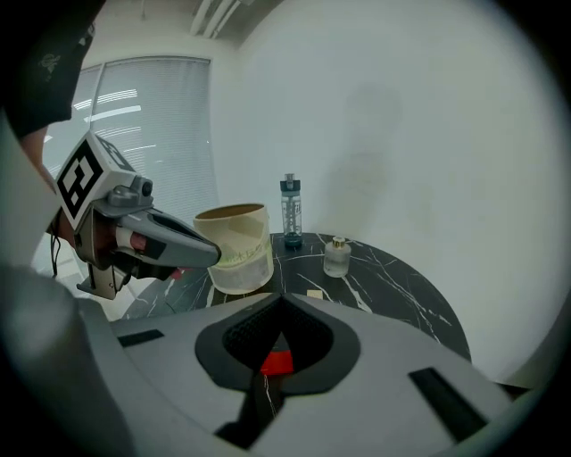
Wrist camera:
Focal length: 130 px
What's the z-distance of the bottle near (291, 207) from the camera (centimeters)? 45.3
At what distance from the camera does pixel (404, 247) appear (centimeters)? 43.0
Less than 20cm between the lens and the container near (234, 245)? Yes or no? No.
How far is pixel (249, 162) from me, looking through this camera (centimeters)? 86.1
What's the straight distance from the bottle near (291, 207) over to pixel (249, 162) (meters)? 0.619
